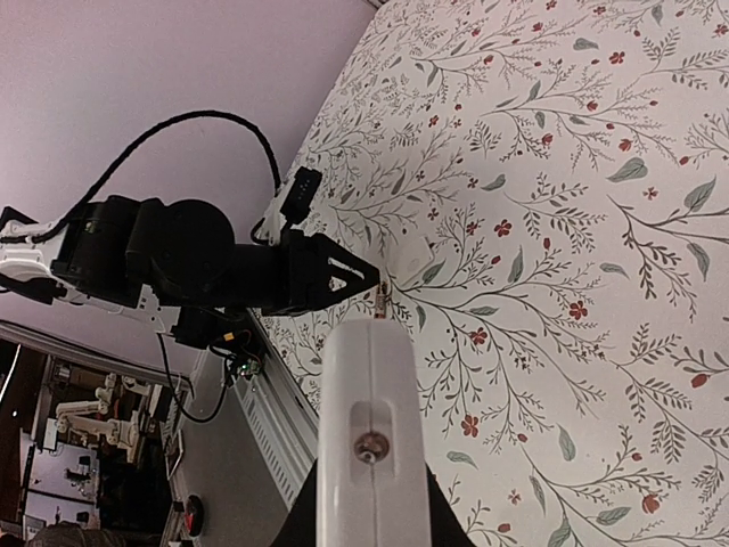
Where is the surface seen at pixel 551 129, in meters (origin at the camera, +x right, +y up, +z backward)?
(0.168, 0.129, -0.310)

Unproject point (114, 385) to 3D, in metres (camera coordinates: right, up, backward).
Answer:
(-0.884, -0.399, -1.129)

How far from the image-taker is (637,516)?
16.5 cm

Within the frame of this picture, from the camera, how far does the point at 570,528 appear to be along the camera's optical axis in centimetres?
19.5

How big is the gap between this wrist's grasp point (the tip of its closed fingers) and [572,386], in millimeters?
200

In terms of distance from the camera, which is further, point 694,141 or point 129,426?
point 129,426

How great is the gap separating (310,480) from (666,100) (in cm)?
34.1

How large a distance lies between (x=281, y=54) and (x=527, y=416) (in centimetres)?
80.0

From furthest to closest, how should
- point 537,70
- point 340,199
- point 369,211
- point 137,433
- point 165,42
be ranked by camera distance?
point 137,433 > point 165,42 > point 340,199 > point 369,211 > point 537,70

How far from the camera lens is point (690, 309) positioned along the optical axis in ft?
0.603

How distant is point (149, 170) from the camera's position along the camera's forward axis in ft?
2.245

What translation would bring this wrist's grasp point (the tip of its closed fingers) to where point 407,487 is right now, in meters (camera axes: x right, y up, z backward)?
(0.005, 0.021, 0.042)

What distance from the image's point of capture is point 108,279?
256mm

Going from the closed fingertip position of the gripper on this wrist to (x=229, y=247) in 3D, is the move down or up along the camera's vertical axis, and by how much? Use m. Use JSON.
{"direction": "up", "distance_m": 0.068}

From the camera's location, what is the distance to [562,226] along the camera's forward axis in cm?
27.9

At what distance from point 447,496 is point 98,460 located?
431.5 cm

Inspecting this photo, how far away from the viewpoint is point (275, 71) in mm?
737

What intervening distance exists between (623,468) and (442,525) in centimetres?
20.4

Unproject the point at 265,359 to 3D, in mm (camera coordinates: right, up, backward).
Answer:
(-158, -138, -590)

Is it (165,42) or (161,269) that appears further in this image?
(165,42)

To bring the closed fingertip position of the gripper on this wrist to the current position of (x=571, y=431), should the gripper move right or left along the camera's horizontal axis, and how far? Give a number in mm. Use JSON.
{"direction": "right", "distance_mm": 137}

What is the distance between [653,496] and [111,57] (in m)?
0.953

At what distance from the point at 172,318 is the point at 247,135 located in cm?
41.7

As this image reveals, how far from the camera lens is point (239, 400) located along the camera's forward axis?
0.620m

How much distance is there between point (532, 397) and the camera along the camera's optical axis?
255 mm

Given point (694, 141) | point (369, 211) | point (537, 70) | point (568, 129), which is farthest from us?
point (369, 211)

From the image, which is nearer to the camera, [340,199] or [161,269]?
[161,269]
